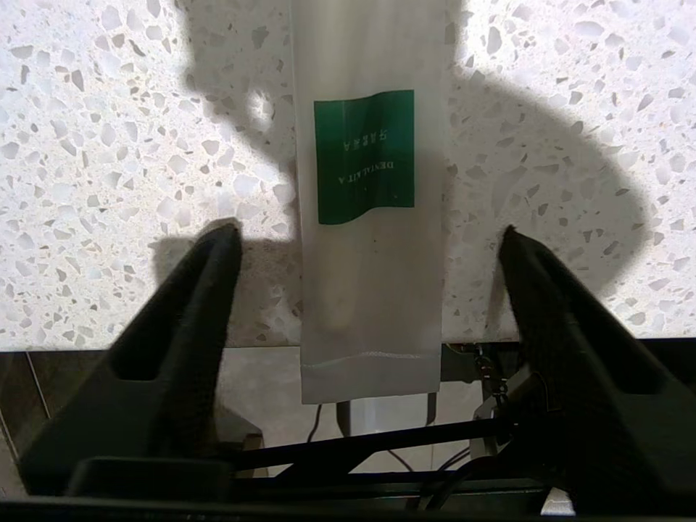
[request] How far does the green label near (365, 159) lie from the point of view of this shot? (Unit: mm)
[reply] Somewhere near 120mm.
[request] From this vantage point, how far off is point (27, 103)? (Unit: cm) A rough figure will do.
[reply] Around 11cm.
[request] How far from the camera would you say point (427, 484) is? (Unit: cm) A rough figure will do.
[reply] Around 20cm.
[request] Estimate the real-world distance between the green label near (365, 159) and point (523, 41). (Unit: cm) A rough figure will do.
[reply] It comes to 4cm.
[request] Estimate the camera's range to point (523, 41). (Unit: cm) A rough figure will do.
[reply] Its depth is about 11cm.
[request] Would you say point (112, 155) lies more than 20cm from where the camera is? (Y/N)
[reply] N
